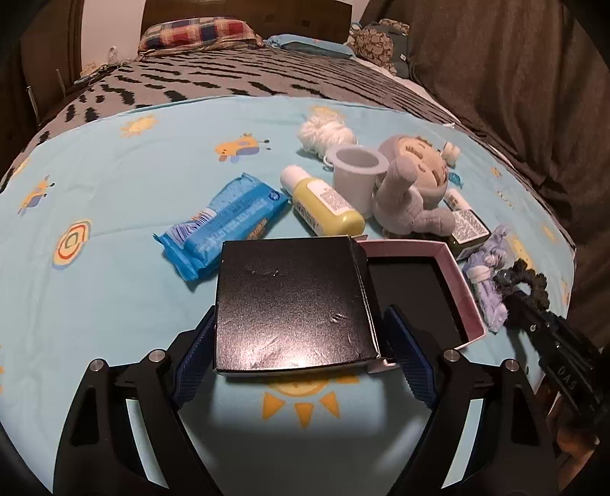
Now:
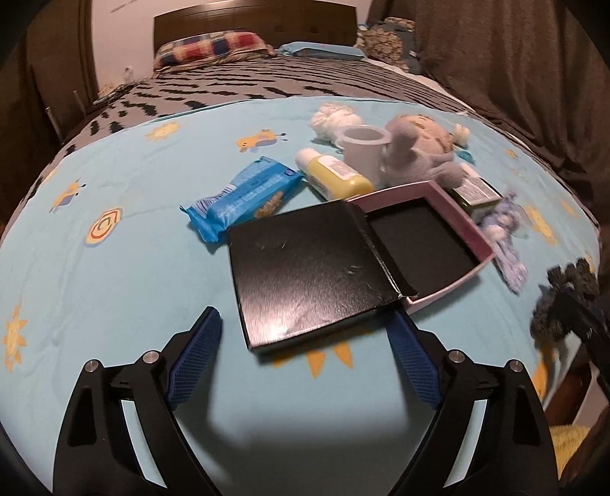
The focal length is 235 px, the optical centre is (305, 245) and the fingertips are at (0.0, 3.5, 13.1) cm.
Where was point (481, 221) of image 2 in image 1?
[467, 258]
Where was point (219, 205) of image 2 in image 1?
[198, 237]
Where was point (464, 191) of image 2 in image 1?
[455, 228]
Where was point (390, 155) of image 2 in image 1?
[385, 193]
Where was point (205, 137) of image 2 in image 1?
[182, 138]
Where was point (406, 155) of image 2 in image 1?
[401, 195]
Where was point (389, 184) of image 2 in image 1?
[381, 221]
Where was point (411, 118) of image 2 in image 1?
[409, 142]
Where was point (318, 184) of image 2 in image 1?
[307, 214]
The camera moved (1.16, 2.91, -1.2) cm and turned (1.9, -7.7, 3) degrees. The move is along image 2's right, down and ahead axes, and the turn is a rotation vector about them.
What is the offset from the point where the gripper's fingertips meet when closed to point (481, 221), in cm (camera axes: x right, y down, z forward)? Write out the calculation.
In image 1: (467, 258)
Lens distortion: too large to triangulate
Depth ≈ 16.0 cm
Right of the camera ≈ 15.1 cm
Down from the camera ≈ -2.1 cm
Offset = (right, down, depth) − fingertips = (15.1, -2.1, 16.0) − (0.0, 3.5, 13.1) = (15.1, -5.6, 2.9) cm
Is that point where the fingertips would close? no
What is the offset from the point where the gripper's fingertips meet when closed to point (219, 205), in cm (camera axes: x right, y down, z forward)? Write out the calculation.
In image 1: (198, 237)
Lens distortion: small
Corrected for the turn = (198, 237) rotated by (-1.9, 7.7, -3) degrees = (234, 250)
Shift in y = 250 − 205 = 45 px
Pixels from centre = 250 − 245 = 5 px
Depth = (focal length × move down − pixels from centre × move ahead) / shift = (235 × 2.91 − 5 × (-1.2)) / 45 = (683.85 − (-6)) / 45 = 689.85 / 45 = 15.3 cm
Right of the camera ≈ -5.9 cm
Down from the camera ≈ -2.8 cm
Offset = (right, down, depth) − fingertips = (-5.9, -2.8, 15.3) − (0.0, 3.5, 13.1) = (-5.9, -6.3, 2.2) cm
Is that point where the fingertips would close? no
